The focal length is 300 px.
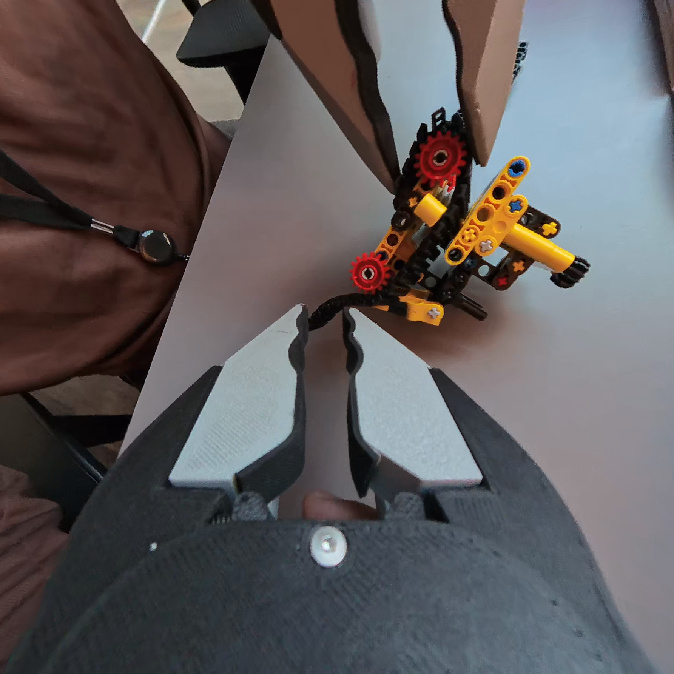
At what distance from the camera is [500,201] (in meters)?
0.11

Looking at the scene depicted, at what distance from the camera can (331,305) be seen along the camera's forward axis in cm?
14.4

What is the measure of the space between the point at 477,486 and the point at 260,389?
0.189ft

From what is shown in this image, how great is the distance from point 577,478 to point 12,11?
15.66 inches

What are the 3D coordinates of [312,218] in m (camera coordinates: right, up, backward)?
(-0.018, 0.081, -0.206)

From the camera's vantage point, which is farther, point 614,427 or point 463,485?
point 614,427

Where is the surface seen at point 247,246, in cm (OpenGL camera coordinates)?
(-6.5, 6.6, -21.6)

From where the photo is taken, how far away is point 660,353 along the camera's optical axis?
0.452 feet

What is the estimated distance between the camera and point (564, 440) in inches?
5.49

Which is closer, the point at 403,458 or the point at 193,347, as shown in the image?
the point at 403,458

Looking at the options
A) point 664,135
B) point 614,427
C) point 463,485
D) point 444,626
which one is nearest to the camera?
point 444,626

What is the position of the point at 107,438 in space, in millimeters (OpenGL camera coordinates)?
(-334, -147, -427)

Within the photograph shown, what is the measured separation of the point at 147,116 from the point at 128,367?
23.9 cm

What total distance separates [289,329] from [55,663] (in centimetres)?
8.9

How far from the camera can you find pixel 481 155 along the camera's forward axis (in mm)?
106

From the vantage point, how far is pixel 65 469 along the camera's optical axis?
271 mm

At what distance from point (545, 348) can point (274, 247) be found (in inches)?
6.67

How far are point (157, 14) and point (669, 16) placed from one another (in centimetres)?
260.7

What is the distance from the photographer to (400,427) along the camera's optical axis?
0.08 m

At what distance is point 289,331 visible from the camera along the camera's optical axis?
0.11 m

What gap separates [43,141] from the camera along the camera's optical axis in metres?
0.20

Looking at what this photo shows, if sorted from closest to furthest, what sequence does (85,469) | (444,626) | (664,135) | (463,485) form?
1. (444,626)
2. (463,485)
3. (664,135)
4. (85,469)

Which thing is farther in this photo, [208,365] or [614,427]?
[208,365]
